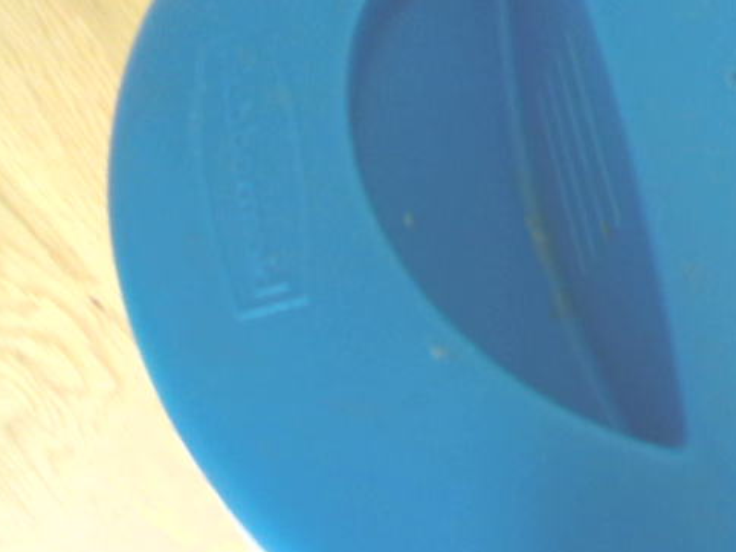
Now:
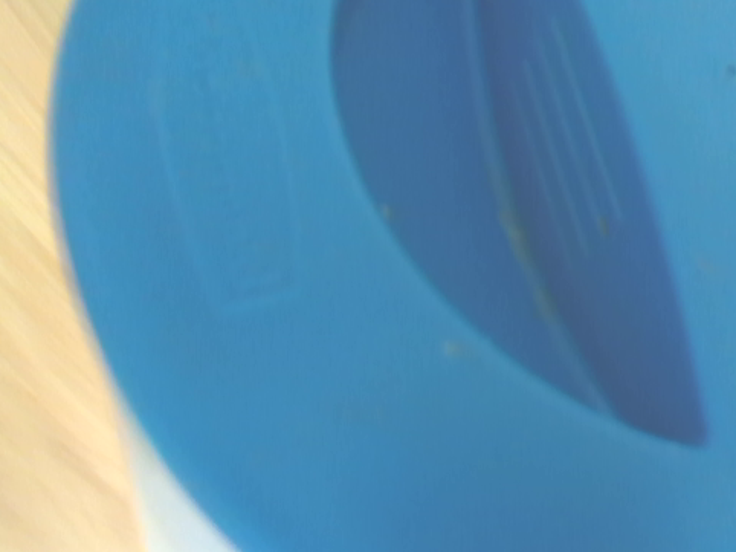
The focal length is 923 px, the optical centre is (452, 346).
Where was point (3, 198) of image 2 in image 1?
out of view
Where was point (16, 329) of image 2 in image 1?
out of view
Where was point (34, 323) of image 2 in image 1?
out of view
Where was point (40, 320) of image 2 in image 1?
out of view
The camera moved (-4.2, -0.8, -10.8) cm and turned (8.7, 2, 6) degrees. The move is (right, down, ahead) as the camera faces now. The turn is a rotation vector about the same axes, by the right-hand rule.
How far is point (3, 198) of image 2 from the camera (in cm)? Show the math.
Same point in image 1: out of view, so can't triangulate
Depth by eye ≈ 38.1 cm
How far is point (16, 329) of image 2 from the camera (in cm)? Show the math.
Same point in image 1: out of view, so can't triangulate
Depth by eye ≈ 40.3 cm
